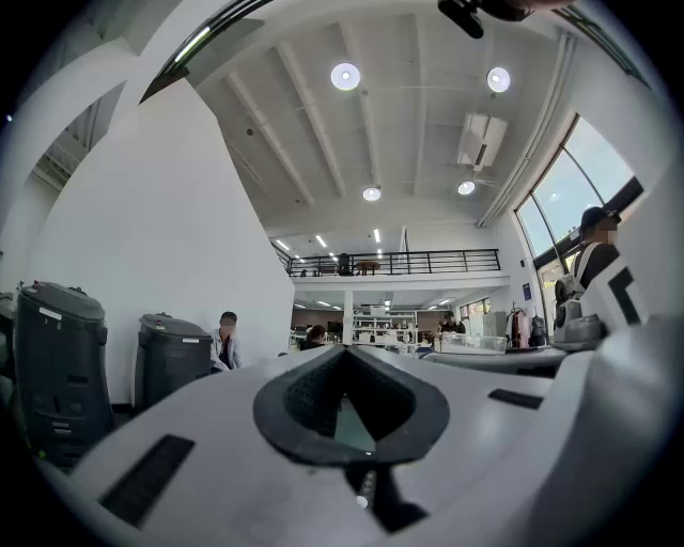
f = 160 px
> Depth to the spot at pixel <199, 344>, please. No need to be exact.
approximately 0.8m
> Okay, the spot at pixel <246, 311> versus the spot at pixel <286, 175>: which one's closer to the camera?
the spot at pixel <246, 311>
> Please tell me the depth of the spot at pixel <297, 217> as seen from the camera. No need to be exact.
approximately 6.1m
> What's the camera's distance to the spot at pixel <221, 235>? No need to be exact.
approximately 1.7m
